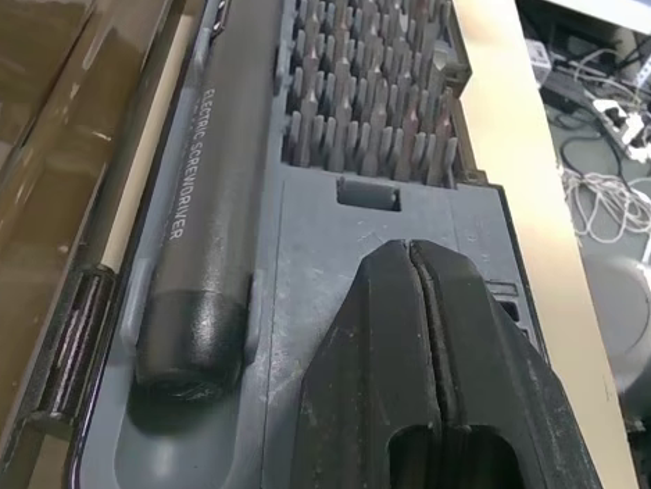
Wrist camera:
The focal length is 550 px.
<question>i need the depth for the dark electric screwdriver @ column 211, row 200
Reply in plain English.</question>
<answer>The dark electric screwdriver @ column 211, row 200 sits about 99 mm away.</answer>
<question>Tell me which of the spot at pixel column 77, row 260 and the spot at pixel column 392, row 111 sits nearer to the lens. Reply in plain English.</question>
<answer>That would be the spot at pixel column 77, row 260.</answer>
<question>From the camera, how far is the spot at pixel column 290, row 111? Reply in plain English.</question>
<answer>It's 133 mm away.</answer>
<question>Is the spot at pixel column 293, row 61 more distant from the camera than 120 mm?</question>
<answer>yes</answer>
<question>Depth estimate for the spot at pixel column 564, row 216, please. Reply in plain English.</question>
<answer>Approximately 152 mm.</answer>
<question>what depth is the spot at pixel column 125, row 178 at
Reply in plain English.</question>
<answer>It's about 128 mm away.</answer>
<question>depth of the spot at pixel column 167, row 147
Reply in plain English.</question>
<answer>Roughly 118 mm.</answer>
